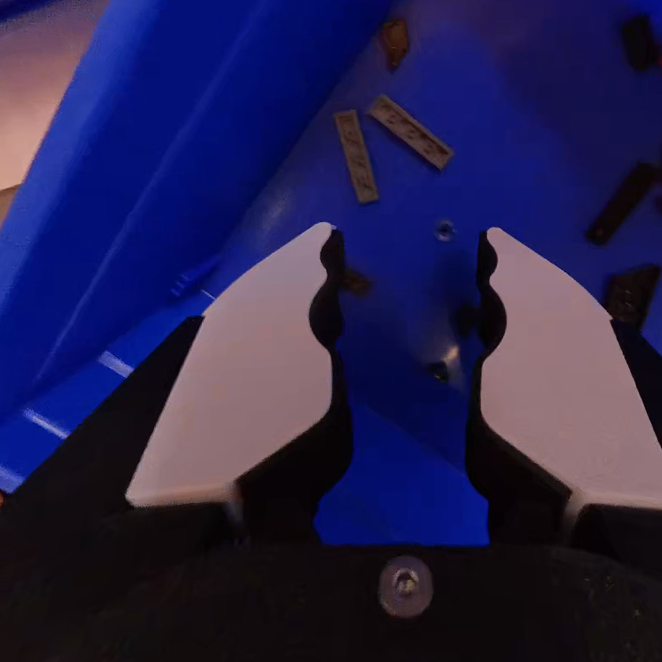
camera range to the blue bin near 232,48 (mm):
86
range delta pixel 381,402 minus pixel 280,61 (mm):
110
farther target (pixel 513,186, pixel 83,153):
pixel 513,186
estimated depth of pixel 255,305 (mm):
99
